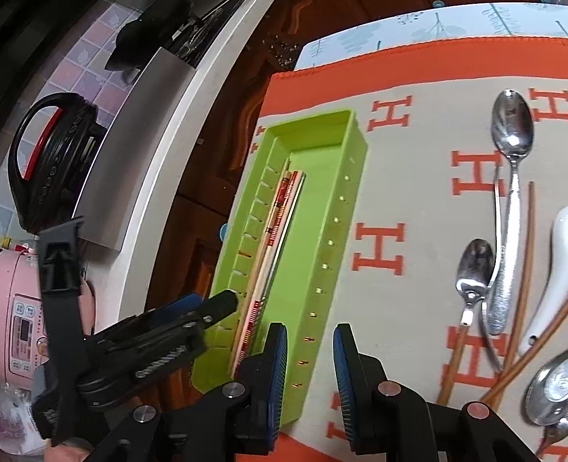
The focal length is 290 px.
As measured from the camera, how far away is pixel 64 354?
4.49 inches

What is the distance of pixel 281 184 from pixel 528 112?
0.27m

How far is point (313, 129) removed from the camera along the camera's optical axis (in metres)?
0.30

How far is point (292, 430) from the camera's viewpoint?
22.5 cm

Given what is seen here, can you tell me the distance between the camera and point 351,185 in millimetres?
263

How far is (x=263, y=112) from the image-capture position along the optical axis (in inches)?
16.30

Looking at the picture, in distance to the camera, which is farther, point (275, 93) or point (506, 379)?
point (275, 93)

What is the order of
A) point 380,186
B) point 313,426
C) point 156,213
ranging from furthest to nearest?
point 156,213 > point 380,186 > point 313,426

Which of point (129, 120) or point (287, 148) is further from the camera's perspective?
point (129, 120)

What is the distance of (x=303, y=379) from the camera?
22.6 cm

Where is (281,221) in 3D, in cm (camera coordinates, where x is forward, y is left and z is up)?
(31.4, 0.3, 1.0)

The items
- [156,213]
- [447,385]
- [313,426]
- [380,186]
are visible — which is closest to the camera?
[447,385]

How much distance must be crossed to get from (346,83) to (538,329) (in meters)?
0.34

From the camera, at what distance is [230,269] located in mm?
302

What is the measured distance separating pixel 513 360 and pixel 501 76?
26.8cm

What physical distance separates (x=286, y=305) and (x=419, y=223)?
0.15m

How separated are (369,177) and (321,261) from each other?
101 mm

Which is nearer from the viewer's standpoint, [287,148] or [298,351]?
[298,351]

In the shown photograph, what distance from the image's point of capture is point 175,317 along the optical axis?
23.4 cm

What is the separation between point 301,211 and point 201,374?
0.20 meters

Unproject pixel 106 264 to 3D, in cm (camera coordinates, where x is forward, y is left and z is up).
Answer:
(42.9, 30.2, -4.7)

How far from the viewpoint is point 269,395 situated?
7.4 cm

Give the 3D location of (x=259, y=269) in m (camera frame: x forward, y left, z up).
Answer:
(0.311, 0.026, -0.041)
